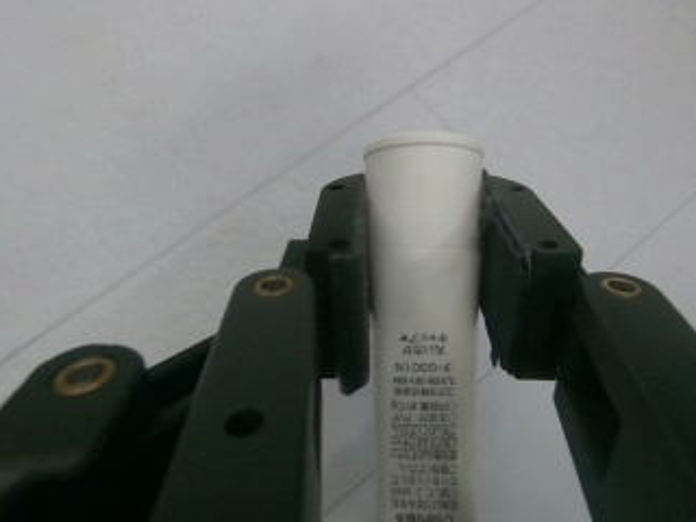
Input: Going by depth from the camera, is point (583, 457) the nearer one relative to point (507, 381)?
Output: Yes.
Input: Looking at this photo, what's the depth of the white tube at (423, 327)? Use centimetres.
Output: That's 9.9 centimetres.
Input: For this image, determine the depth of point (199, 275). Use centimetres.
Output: Close to 15.1 centimetres.
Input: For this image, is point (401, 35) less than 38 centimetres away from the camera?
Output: Yes.
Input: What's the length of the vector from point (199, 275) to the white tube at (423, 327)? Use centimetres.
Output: Around 8.2 centimetres.
